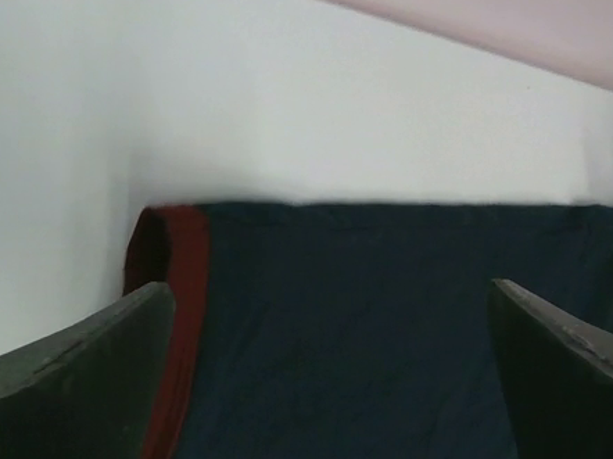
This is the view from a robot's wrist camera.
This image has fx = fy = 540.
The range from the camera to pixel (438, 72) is 0.329 meters.
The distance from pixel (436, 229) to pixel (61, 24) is 0.210 meters.
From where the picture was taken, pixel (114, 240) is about 0.210 meters away.
